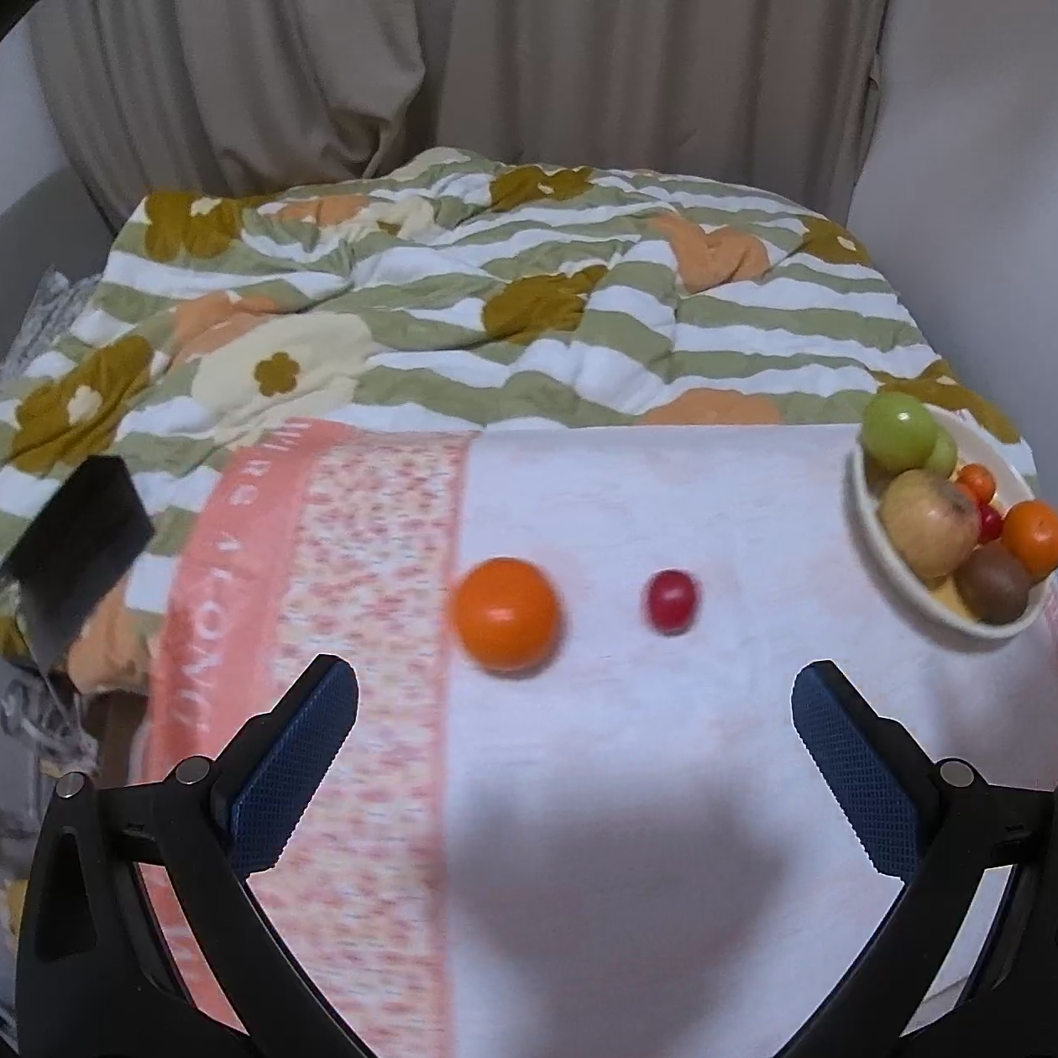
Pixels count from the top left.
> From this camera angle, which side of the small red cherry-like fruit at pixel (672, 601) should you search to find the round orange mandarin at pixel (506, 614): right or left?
left
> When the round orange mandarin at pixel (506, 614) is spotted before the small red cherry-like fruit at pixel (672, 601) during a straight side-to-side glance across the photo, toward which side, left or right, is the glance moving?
right
